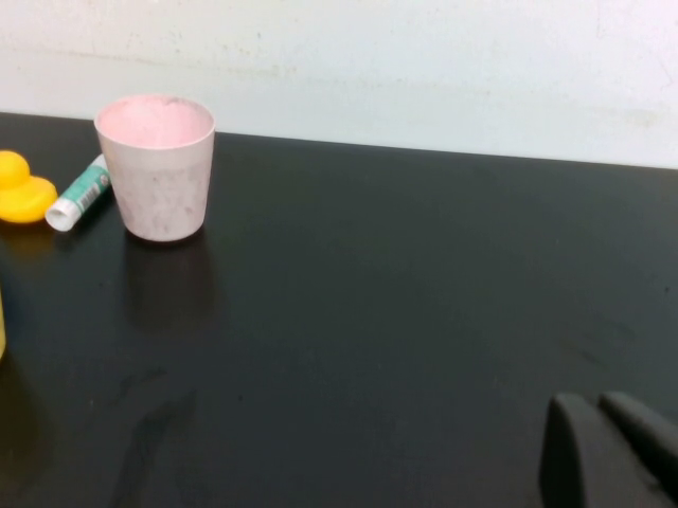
(1) With the gripper opened to 4 cm, will the pink cup fit between the fingers?
(a) Yes
(b) No
Solution: b
(2) What does the pink cup measure lengthwise?
(a) 11.0 cm
(b) 6.5 cm
Solution: a
